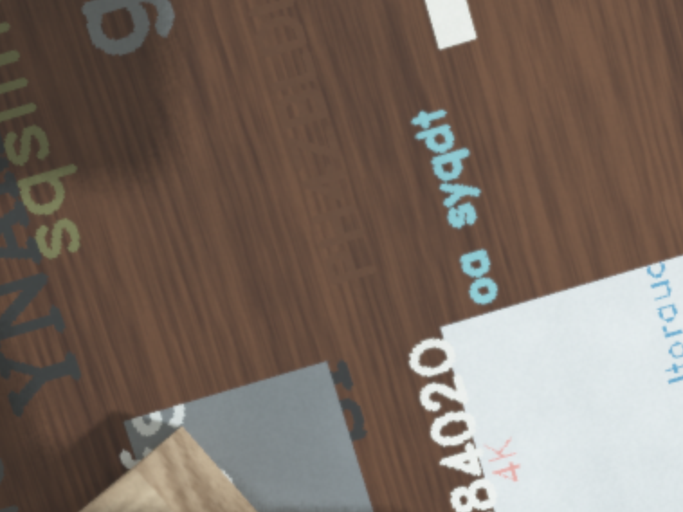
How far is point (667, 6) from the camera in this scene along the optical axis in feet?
0.492

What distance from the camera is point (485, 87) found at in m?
0.153

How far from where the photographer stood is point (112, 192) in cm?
15.9

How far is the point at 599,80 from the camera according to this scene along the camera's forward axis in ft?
0.496

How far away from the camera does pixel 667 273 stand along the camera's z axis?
5.95 inches

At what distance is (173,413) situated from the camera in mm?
159

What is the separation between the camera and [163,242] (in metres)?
0.158

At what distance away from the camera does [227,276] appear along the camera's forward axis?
157 millimetres

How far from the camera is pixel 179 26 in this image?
0.514 feet
